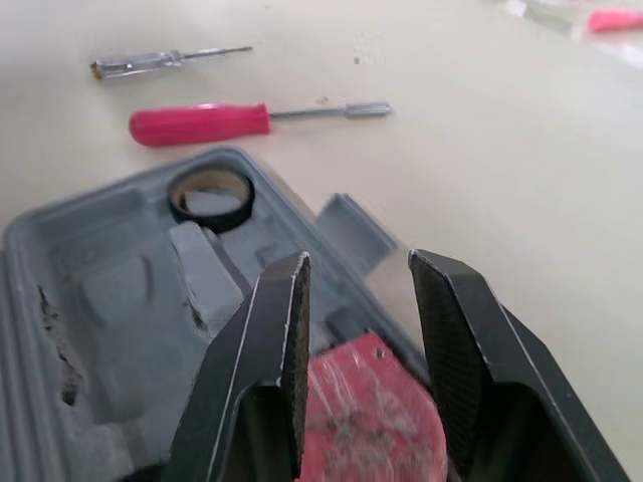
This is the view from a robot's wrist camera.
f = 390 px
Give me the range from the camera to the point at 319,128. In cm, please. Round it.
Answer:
27 cm.
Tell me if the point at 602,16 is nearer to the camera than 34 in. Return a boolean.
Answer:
True
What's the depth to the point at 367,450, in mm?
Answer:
123 mm.
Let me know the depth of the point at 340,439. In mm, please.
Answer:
125 mm.
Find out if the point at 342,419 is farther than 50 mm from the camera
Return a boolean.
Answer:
True
